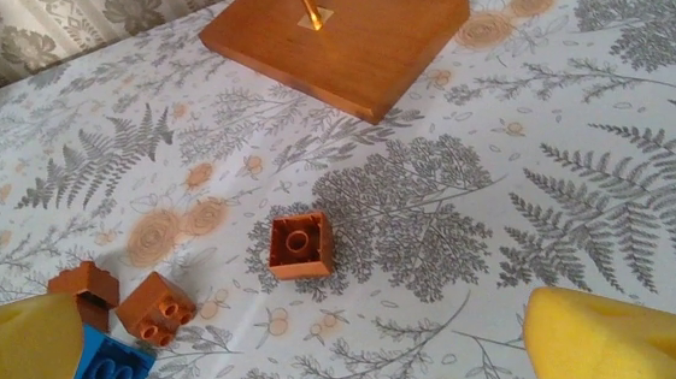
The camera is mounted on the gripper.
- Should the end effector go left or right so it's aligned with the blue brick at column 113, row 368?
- The answer is left.
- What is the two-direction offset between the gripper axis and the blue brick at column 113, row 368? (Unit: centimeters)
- Go 9.8 centimeters to the left and 14.5 centimeters down.
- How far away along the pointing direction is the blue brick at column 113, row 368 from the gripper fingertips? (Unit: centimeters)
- The blue brick at column 113, row 368 is 10.4 centimeters ahead.
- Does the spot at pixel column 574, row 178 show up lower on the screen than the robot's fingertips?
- No.
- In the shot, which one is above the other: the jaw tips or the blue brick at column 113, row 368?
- In the shot, the jaw tips are above the blue brick at column 113, row 368.
